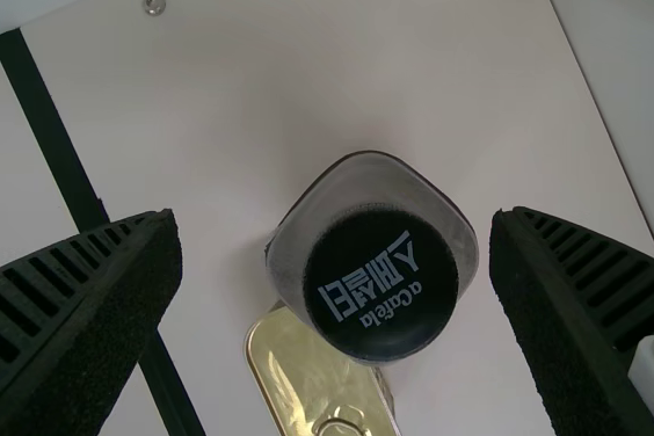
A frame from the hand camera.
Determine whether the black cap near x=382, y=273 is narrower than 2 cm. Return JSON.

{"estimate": false}

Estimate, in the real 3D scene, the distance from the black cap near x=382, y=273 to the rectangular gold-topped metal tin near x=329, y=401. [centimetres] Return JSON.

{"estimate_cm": 14.5}

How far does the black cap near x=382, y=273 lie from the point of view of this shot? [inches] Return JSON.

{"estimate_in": 4.4}

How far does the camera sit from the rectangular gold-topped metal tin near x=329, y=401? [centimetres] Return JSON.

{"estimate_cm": 22.7}

